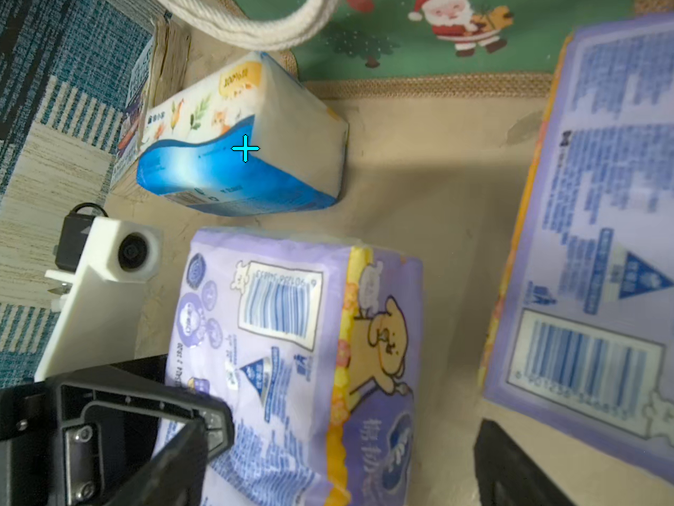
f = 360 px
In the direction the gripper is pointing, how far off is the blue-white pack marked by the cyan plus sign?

Approximately 132 mm.

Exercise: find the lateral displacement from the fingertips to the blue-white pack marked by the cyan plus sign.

Left: 54 mm.

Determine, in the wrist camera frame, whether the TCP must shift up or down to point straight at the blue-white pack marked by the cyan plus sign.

Up.

